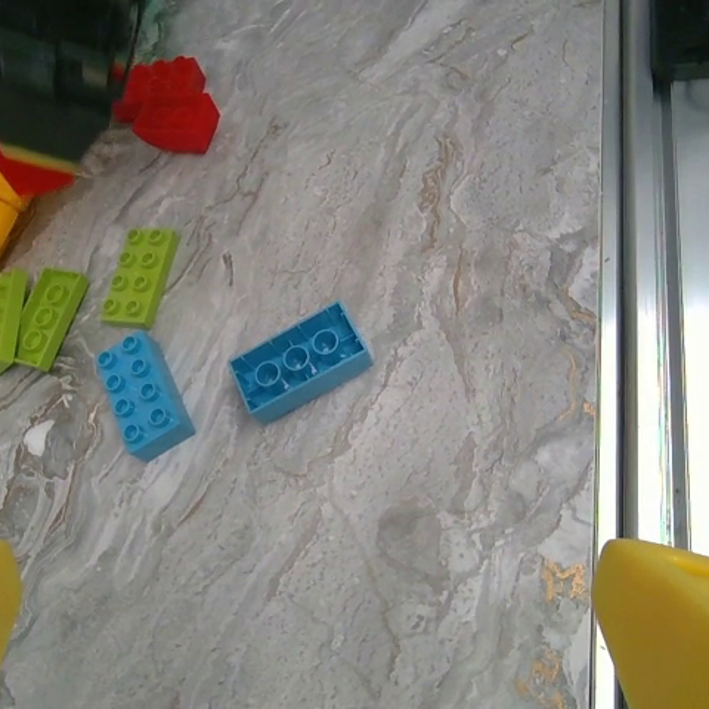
> Would a block dropped immediately to the image-left of the blue brick at [322, 353] crowd the space between the blue brick at [322, 353] and the long green brick at [8, 291]?
yes
> Suppose the small green brick at [145, 262] stays put and the blue brick at [322, 353] is blown away from it. Would the blue brick at [322, 353] drift to the right in the photo?
yes
> Reading across the image the way English is read, which one comes later, the small green brick at [145, 262] or the long green brick at [8, 291]?
the small green brick
